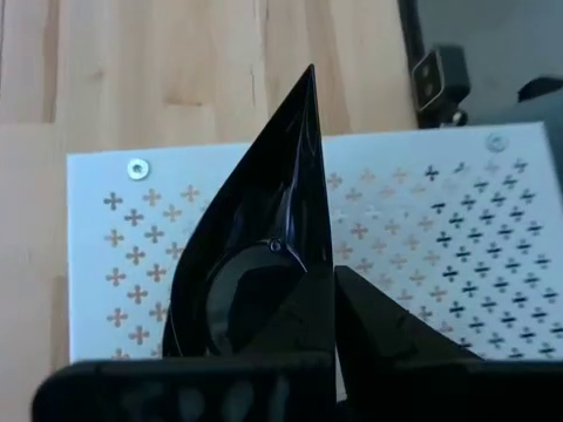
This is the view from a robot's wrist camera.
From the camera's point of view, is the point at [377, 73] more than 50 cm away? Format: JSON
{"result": false}

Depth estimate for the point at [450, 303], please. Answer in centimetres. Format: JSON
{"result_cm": 16.5}

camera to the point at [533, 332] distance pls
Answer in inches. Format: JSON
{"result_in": 6.5}

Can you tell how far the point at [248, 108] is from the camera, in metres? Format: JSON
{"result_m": 0.341}

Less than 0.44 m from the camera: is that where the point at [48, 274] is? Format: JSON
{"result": true}

